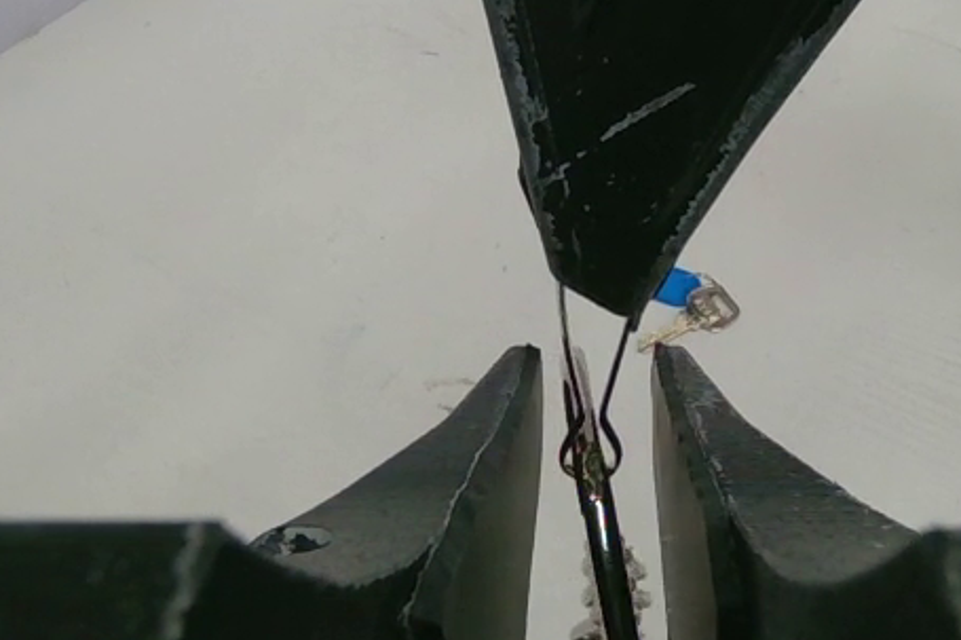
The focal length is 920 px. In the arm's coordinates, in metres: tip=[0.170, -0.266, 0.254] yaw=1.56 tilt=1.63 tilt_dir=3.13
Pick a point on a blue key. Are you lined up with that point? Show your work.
Blue key: pixel (693, 300)
Where the gripper would land if lowered straight down: (601, 366)
Error right in the picture ≈ 0.026 m
Error up in the picture ≈ 0.201 m
Picture right, in the arm's axes = (cos(yaw), sin(yaw)) = (cos(1.56), sin(1.56)) = (0.011, 1.000)
Picture up, in the arm's axes = (-sin(yaw), cos(yaw)) = (-1.000, 0.011)
Move = error right × picture right + error up × picture up = 0.026 × (0.011, 1.000) + 0.201 × (-1.000, 0.011) = (-0.201, 0.028) m
Goal = tip + move = (0.170, -0.266) + (-0.201, 0.028) = (-0.031, -0.238) m
Length of the move = √((-0.201)² + 0.028²) = 0.203 m
Lined up (within 0.02 m)? 0.203 ≥ 0.02, so no
